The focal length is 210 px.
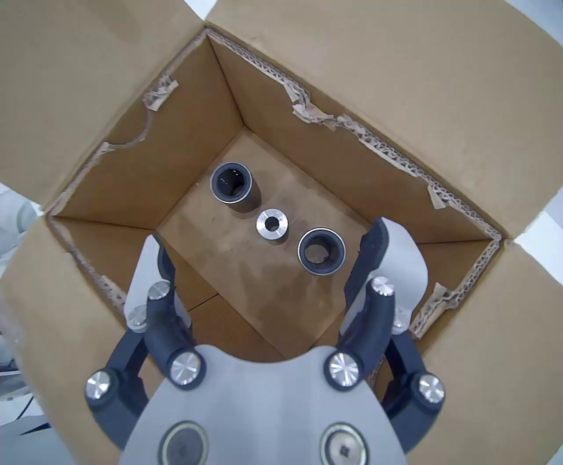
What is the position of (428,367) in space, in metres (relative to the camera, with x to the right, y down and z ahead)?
(0.102, 0.093, 0.125)

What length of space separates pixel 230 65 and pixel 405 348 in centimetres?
25.5

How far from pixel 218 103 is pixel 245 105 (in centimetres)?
3.3

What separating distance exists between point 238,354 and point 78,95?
0.276 metres

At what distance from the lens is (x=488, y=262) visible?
5.10 inches

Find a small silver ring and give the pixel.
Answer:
[272,224]

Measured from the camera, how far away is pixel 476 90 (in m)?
0.122

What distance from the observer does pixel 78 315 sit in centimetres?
15.5

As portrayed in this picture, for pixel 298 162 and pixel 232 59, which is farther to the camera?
pixel 298 162

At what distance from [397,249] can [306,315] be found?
23.2 centimetres

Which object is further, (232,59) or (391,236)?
(232,59)

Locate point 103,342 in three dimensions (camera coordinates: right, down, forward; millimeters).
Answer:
(-126, 90, 149)

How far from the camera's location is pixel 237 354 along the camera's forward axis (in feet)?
0.692

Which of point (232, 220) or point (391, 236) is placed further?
point (232, 220)

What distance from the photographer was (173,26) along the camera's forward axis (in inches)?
6.72

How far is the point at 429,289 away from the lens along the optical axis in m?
0.155

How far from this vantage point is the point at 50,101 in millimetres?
155

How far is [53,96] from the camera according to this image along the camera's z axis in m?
0.154
